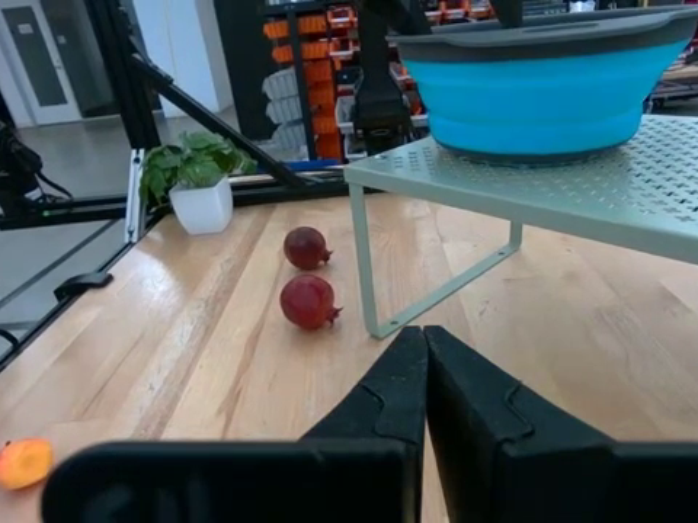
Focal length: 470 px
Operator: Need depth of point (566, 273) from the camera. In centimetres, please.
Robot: 45.8 cm.
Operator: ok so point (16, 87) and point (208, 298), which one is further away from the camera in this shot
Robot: Point (16, 87).
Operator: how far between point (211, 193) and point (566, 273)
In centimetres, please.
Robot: 45.1 cm.
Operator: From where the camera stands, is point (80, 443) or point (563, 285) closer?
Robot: Point (80, 443).
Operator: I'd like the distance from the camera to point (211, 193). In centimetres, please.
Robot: 63.9 cm.
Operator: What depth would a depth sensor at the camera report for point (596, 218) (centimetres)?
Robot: 21.4 cm.
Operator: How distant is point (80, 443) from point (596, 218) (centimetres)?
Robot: 35.9 cm.
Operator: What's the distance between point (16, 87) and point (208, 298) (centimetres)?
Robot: 554.3 cm.
